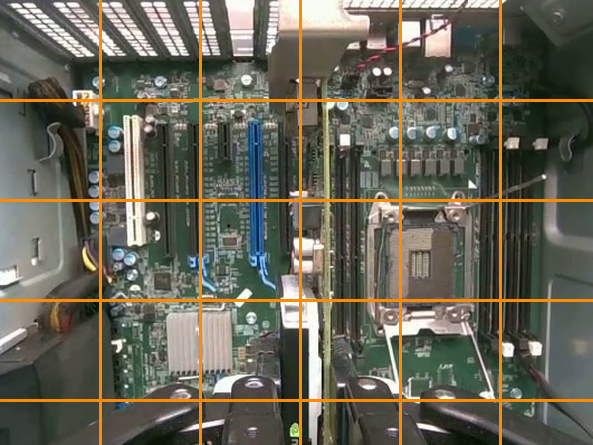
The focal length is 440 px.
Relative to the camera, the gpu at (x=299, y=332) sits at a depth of 12.7 cm.
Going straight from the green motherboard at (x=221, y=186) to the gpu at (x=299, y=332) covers 19.3 cm.
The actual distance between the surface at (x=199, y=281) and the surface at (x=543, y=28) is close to 27.0 cm.
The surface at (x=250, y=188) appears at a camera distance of 30.3 cm.
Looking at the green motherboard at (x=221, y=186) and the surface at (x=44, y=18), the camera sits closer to the surface at (x=44, y=18).
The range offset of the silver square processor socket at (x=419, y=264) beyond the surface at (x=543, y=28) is 5.2 cm.
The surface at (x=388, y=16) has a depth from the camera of 27.8 cm.
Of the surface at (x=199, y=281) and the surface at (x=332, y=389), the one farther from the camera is the surface at (x=199, y=281).
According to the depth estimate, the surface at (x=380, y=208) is 31.2 cm from the camera.
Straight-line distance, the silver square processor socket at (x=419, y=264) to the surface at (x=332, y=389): 21.3 cm.
